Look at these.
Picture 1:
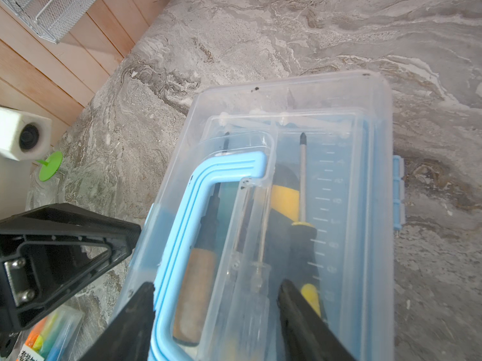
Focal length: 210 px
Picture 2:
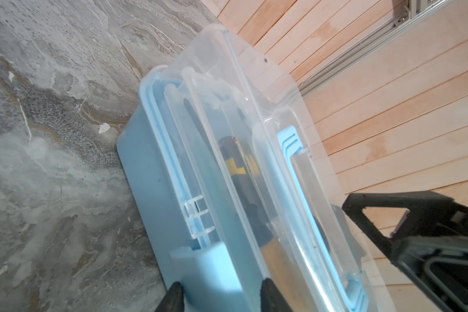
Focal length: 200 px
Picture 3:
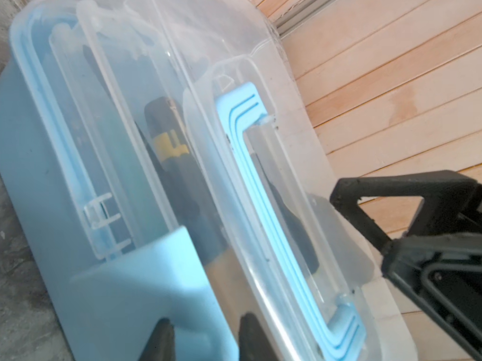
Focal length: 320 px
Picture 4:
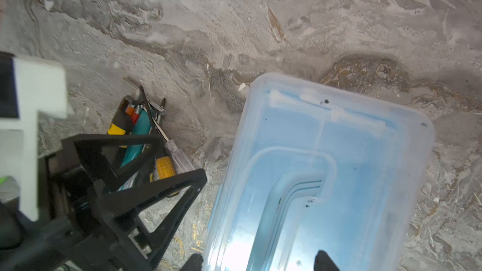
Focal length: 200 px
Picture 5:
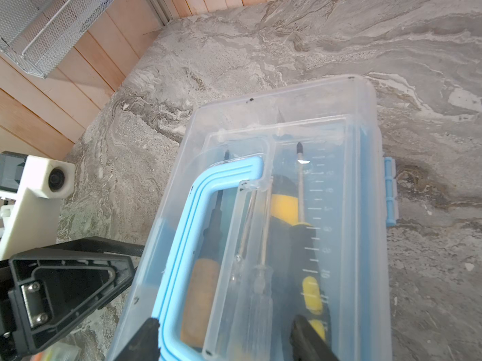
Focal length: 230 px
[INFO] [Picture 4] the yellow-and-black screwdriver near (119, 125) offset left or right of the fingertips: left 19.3 centimeters
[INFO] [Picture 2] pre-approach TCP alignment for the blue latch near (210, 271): left 0.4 centimeters and up 1.3 centimeters
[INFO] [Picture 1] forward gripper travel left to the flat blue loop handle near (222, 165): 6.6 centimeters
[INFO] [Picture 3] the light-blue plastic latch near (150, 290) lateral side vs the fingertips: left
